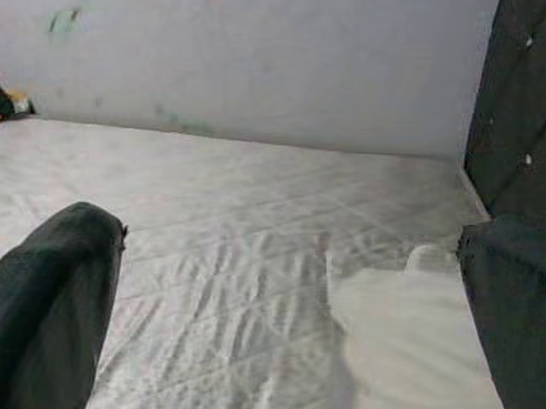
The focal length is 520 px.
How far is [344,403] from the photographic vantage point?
19.19 inches

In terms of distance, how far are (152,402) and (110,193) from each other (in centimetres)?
59.7

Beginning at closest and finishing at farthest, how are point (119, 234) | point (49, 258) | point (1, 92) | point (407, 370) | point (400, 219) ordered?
point (49, 258)
point (119, 234)
point (407, 370)
point (400, 219)
point (1, 92)

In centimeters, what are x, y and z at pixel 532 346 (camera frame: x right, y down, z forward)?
(3.9, 2.1, 7.9)

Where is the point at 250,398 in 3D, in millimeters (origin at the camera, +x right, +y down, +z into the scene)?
(-28, 233, 620)

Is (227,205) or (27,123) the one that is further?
(27,123)

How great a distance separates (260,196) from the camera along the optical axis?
1.129m

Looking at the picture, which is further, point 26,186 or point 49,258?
point 26,186

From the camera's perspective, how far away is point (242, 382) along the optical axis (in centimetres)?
64.1

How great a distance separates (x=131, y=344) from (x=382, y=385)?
359 millimetres

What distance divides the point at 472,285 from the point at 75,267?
0.236ft

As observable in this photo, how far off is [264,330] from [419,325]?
262 millimetres

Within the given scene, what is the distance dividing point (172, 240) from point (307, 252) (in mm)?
244

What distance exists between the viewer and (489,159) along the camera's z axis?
1.140 meters

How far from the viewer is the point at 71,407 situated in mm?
76

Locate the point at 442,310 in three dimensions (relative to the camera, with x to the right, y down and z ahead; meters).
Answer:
(0.174, 0.110, 0.540)

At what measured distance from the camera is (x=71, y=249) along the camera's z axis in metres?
0.075

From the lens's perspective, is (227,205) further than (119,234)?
Yes

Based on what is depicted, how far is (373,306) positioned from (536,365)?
53.7 centimetres

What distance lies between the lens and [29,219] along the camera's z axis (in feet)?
3.203

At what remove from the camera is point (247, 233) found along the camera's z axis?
0.978 m

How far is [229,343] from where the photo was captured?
70.3 cm

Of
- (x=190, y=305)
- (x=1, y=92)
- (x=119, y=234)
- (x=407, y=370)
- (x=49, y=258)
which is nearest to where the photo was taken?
(x=49, y=258)
